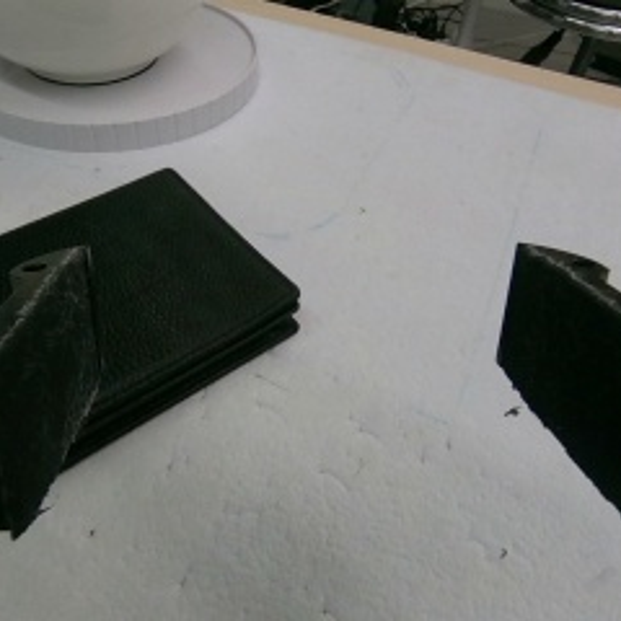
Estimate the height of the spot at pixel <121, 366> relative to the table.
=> 1.7cm
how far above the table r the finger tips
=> 7.0cm
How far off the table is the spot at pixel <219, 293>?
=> 1.7cm
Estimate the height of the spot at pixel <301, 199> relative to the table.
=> 0.0cm
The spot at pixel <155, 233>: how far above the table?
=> 1.8cm
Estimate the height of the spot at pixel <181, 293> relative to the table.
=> 1.7cm
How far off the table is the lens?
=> 15.9cm
